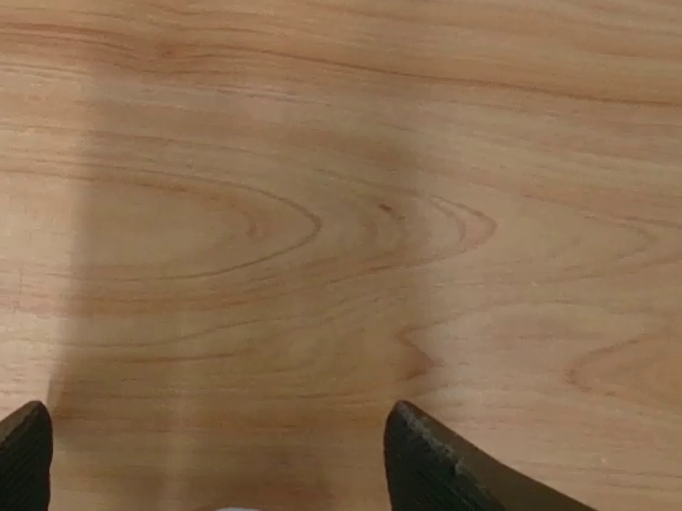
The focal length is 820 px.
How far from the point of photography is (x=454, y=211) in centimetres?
15.1

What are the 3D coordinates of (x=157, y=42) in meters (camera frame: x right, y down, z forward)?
(-0.032, -0.036, 0.139)

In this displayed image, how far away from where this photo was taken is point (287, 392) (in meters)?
0.151

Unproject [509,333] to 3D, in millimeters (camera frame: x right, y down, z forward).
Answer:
(30, 15, 156)

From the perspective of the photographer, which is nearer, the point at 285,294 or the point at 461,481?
the point at 461,481

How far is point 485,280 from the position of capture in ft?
0.504

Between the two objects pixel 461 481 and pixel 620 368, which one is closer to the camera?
pixel 461 481

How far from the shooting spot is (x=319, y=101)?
14.5cm

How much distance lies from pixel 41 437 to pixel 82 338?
21mm

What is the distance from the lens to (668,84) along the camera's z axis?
0.154 metres

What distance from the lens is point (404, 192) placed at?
0.490 ft

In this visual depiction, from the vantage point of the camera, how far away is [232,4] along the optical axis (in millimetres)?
141

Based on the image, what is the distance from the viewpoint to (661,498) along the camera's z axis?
16.5 centimetres

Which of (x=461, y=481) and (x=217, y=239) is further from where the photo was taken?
(x=217, y=239)

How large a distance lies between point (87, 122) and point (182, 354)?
4.5cm

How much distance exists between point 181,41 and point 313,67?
2.3 cm

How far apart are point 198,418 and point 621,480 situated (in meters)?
0.082

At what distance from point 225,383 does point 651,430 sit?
0.081 metres

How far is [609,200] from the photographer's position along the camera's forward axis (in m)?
0.155

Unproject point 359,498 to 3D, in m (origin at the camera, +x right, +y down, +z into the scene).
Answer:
(0.003, 0.047, 0.155)

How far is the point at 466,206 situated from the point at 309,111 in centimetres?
3.3
